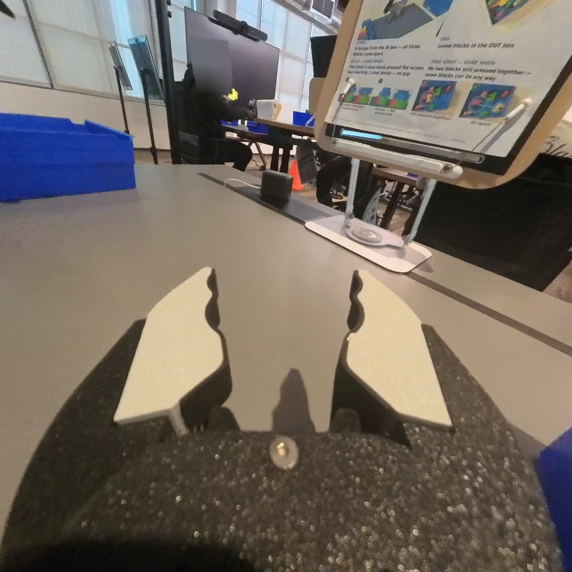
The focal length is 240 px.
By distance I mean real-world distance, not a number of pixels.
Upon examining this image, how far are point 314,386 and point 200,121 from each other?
256.8 cm

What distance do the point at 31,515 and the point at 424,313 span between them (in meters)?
0.353

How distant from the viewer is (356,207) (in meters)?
1.790

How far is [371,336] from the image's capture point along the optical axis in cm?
8.3

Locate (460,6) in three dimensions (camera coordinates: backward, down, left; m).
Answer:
(-0.296, -0.346, -0.215)

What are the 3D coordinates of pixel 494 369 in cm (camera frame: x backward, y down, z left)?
(-25.0, 8.7, -21.8)

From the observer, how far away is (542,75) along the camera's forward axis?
0.262 m

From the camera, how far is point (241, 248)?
1.263ft

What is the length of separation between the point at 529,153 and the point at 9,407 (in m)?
0.535

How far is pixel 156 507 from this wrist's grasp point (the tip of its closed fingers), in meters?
0.115

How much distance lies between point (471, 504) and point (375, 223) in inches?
70.69

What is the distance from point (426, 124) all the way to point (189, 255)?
15.02 inches

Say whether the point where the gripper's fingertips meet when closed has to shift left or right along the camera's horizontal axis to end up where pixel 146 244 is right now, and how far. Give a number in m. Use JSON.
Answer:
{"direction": "left", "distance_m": 0.203}

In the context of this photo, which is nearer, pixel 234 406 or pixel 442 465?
pixel 442 465

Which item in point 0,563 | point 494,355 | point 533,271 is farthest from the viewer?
point 533,271

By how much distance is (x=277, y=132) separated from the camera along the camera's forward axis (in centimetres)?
212.7

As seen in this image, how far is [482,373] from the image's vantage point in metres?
0.243

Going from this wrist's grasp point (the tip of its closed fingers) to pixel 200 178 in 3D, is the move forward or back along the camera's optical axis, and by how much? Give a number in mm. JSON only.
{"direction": "forward", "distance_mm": 547}

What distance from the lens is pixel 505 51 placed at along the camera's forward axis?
277 millimetres

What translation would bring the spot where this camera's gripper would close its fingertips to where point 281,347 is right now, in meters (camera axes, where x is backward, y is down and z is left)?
(-0.089, 0.069, 0.004)

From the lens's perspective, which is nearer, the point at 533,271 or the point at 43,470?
the point at 43,470

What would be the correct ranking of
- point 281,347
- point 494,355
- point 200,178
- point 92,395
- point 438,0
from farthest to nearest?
1. point 200,178
2. point 438,0
3. point 494,355
4. point 281,347
5. point 92,395

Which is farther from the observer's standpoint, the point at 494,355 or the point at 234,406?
the point at 494,355

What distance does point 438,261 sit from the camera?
463mm

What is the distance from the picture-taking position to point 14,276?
254mm

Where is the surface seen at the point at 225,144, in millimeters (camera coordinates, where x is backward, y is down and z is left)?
(-2303, -1356, 582)

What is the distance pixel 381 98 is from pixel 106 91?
17.450 feet
